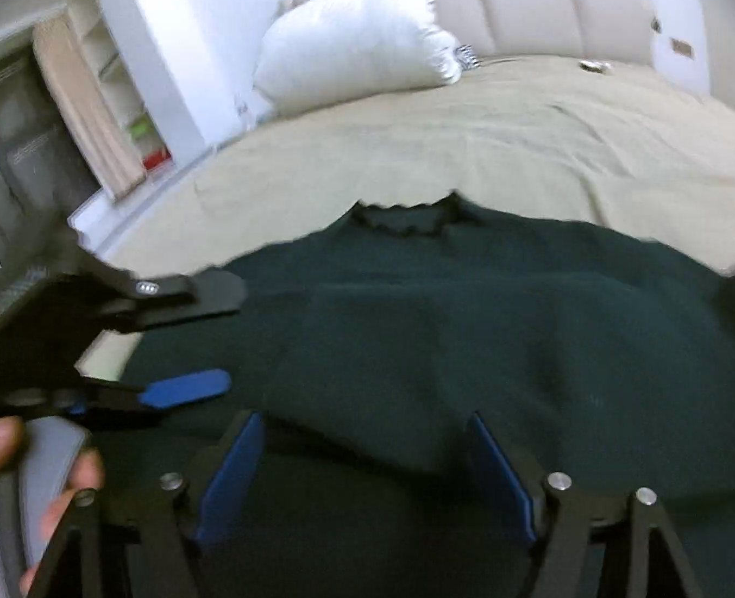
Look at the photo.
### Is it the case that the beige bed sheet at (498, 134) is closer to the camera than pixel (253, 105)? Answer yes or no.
Yes

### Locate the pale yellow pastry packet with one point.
No pale yellow pastry packet visible

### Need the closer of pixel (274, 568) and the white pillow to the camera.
Pixel (274, 568)

